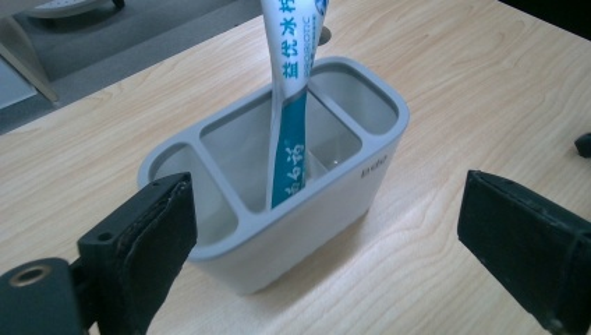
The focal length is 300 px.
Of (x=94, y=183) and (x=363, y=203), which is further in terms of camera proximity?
(x=94, y=183)

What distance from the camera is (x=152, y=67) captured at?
37.7 centimetres

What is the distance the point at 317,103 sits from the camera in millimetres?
186

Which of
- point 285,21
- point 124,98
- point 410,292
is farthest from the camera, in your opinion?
point 124,98

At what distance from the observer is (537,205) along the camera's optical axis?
0.070 meters

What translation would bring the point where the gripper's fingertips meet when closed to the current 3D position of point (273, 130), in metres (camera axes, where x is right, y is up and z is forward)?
(-0.022, 0.029, 0.061)

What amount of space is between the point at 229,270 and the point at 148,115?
248 millimetres

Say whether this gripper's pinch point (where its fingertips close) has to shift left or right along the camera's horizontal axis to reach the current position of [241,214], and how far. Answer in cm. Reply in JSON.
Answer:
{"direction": "left", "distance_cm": 3.5}

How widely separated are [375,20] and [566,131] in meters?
0.253

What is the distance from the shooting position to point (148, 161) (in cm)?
16.4

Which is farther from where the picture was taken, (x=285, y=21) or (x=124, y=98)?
(x=124, y=98)

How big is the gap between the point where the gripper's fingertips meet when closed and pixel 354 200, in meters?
0.097

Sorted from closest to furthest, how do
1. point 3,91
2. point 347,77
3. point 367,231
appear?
point 347,77, point 367,231, point 3,91

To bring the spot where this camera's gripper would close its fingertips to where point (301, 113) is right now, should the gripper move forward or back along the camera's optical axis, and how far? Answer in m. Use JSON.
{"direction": "forward", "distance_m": 0.051}

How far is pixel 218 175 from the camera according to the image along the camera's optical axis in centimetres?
15.6

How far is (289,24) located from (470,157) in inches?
8.98

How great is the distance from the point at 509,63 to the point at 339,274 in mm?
318

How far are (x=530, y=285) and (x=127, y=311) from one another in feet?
0.296

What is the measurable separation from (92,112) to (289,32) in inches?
11.77

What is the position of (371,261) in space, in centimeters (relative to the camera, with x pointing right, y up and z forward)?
(6.0, -7.5, 24.0)

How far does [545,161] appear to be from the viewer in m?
0.280

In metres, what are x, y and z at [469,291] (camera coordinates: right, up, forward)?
(0.130, -0.092, 0.225)

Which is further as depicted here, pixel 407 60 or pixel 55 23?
pixel 55 23

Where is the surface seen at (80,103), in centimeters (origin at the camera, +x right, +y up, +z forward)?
(-25.1, 7.4, 34.9)

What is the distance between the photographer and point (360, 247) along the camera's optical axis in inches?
9.68

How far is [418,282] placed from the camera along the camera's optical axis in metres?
0.230

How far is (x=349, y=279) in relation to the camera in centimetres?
23.3
